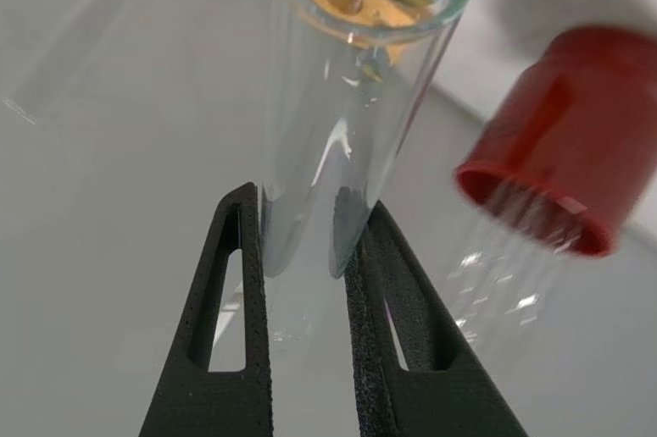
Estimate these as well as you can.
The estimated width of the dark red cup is 7.4 cm.
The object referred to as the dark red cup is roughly 11.2 cm long.
